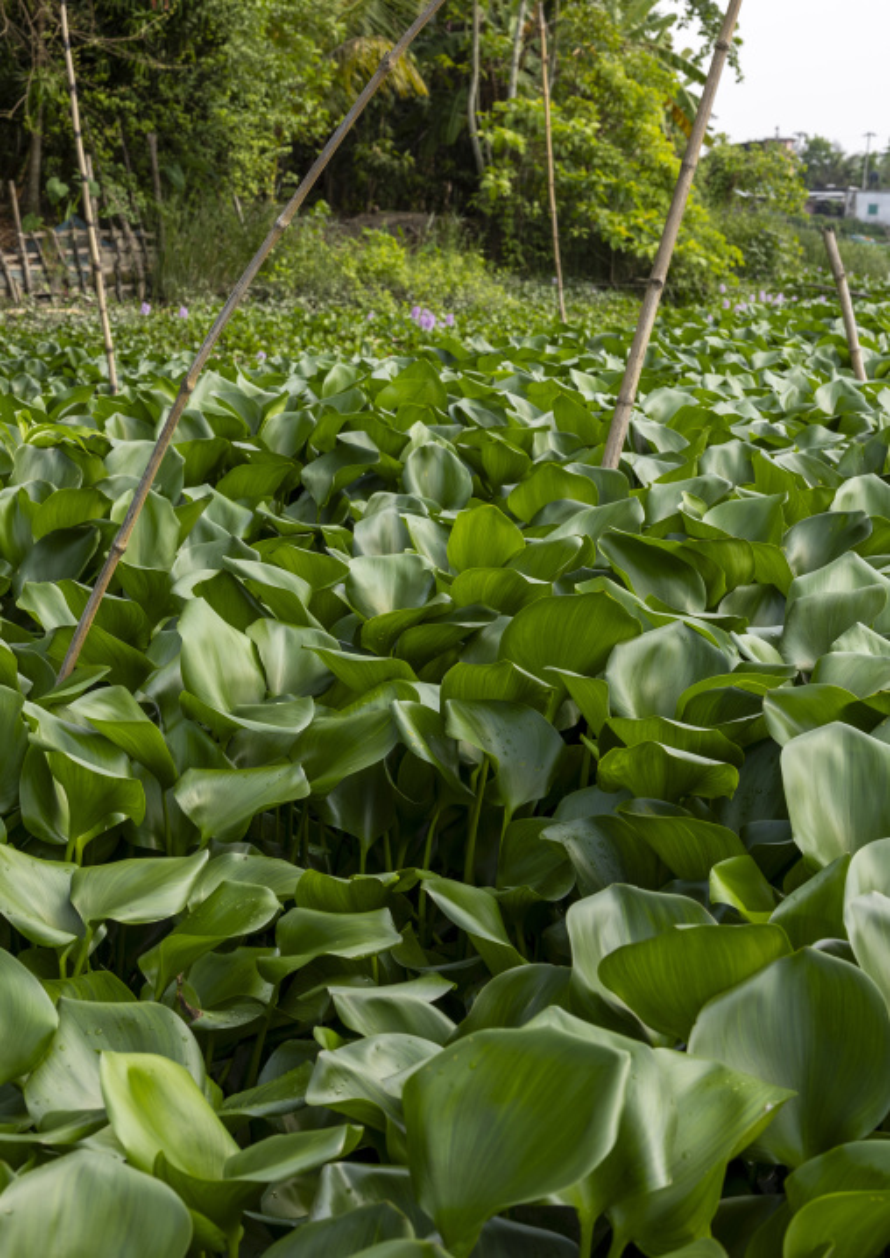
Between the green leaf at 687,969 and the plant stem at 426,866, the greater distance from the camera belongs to the plant stem.
